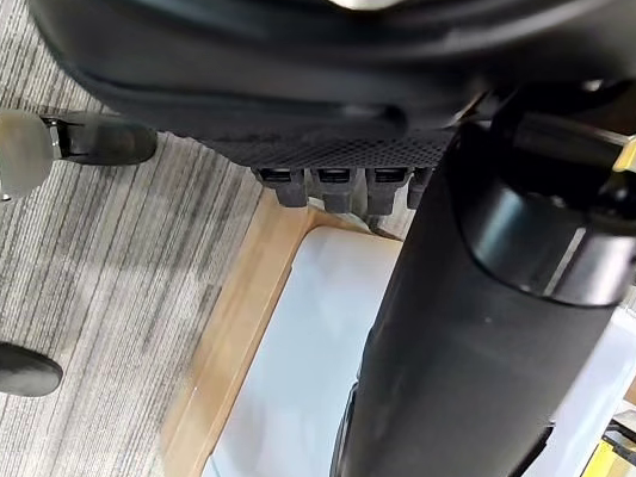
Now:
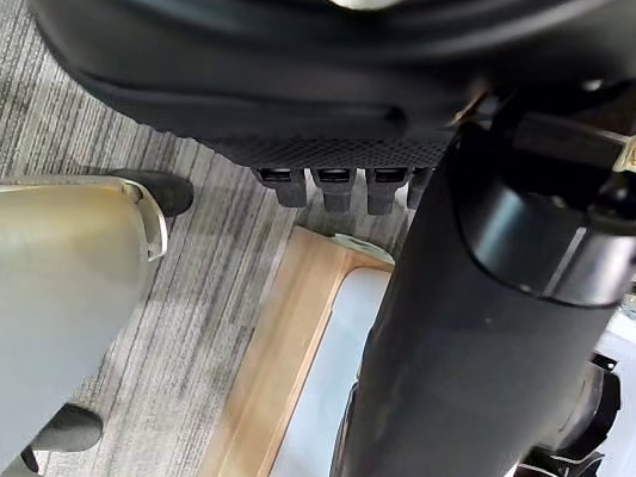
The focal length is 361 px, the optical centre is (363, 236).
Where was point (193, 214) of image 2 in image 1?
[158, 163]
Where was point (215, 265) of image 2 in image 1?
[180, 221]
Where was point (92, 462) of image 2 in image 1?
[52, 408]
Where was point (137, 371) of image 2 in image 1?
[98, 321]
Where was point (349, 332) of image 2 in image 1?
[306, 289]
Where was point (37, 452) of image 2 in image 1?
out of view
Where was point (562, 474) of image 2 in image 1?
hidden
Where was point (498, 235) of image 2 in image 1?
on the gripper
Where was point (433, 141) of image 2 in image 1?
on the gripper
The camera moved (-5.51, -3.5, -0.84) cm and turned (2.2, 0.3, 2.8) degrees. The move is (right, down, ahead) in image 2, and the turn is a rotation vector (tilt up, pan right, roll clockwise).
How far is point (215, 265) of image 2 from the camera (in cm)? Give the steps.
Same point in image 1: (180, 221)
Lens distortion: small
Corrected for the turn = (180, 221) rotated by (-2.2, -0.3, -2.8) degrees = (178, 244)
Shift in x = 178 - 215 = -37 px
Pixels from centre = 178 - 363 = -185 px
Depth = (focal length * move right - pixels from centre * move ahead) / shift = (361 * (-5.51) - (-185) * (-0.84)) / (-37) = (-1989.11 - 155.4) / (-37) = -2144.51 / (-37) = 58.0 cm
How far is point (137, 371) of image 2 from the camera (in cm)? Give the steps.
Same point in image 1: (98, 321)
Lens distortion: small
Corrected for the turn = (98, 321) rotated by (-2.2, -0.3, -2.8) degrees = (97, 349)
Shift in x = 97 - 137 = -40 px
Pixels from centre = 97 - 363 = -266 px
Depth = (focal length * move right - pixels from centre * move ahead) / shift = (361 * (-5.51) - (-266) * (-0.84)) / (-40) = (-1989.11 - 223.44) / (-40) = -2212.55 / (-40) = 55.3 cm
